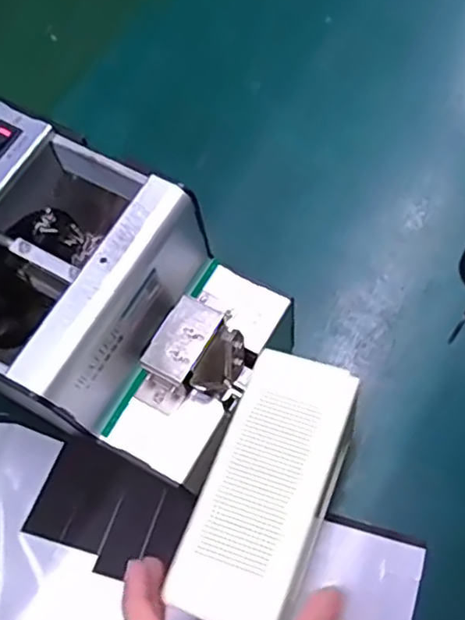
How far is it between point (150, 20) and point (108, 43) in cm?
4.3

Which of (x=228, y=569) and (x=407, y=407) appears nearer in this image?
(x=228, y=569)

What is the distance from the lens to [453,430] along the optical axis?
16.56 inches

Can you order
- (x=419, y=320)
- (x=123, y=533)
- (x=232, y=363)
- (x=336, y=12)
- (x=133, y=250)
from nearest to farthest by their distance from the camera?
(x=133, y=250), (x=232, y=363), (x=123, y=533), (x=419, y=320), (x=336, y=12)

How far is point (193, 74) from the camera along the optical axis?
56.1 cm

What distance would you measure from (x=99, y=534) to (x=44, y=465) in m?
0.056

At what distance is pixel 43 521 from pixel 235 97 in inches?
14.51

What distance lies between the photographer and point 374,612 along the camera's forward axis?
35.1cm

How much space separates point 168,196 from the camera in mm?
319

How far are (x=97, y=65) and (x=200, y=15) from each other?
0.101 metres

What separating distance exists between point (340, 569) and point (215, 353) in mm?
159

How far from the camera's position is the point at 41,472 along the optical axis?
0.392 m

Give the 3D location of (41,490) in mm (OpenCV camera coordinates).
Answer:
(-116, 115, 387)

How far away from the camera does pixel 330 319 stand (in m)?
0.439

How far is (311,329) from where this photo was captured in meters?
0.436

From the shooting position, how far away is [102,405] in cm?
34.0

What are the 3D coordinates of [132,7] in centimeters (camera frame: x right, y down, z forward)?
(-8.5, -26.7, 60.9)

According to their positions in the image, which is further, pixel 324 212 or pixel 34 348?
pixel 324 212

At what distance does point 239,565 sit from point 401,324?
22.7 centimetres

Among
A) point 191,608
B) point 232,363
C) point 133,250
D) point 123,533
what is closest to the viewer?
point 191,608

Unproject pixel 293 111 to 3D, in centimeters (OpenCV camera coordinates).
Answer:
(5.4, -15.8, 52.5)

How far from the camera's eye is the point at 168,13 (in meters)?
0.595

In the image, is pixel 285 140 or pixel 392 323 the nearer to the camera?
pixel 392 323
